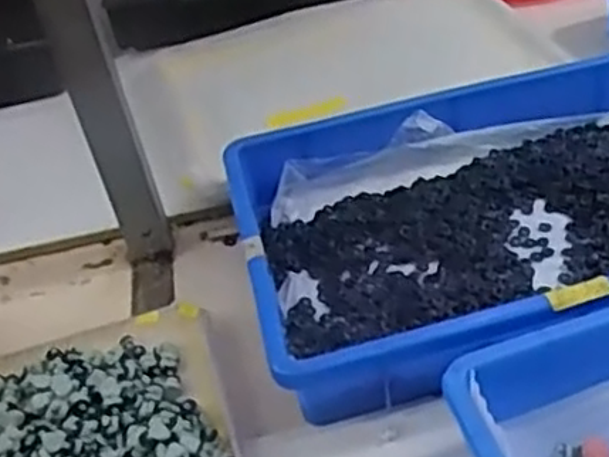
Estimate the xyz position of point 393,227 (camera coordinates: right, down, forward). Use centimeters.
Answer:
(6.5, -0.1, 63.7)

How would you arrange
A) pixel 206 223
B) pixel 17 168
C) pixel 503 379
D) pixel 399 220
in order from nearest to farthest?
pixel 503 379 < pixel 399 220 < pixel 206 223 < pixel 17 168

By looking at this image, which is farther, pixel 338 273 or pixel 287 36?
pixel 287 36

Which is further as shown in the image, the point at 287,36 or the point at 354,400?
the point at 287,36

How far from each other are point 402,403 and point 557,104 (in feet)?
0.994

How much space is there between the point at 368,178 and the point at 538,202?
0.132m

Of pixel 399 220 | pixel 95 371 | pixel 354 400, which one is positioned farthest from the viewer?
pixel 399 220

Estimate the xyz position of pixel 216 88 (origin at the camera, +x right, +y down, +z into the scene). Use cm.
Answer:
(-8.7, -13.9, 87.9)

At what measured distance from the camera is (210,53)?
88.1 cm

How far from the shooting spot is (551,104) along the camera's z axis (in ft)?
2.266

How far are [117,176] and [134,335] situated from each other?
11.7 centimetres

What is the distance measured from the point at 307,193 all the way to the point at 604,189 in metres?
0.221

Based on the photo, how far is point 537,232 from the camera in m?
0.621

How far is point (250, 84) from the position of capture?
892 mm

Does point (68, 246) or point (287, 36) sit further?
point (287, 36)

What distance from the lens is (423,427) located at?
51.3cm

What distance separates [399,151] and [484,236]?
0.105 meters

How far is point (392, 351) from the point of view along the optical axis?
49.0 cm

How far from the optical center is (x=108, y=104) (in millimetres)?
590

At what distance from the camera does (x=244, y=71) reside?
0.888 m

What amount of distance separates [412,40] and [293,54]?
12.6 cm

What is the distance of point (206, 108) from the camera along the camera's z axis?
0.876m

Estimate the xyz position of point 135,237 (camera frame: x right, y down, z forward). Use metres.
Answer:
(-0.125, 0.006, 0.670)
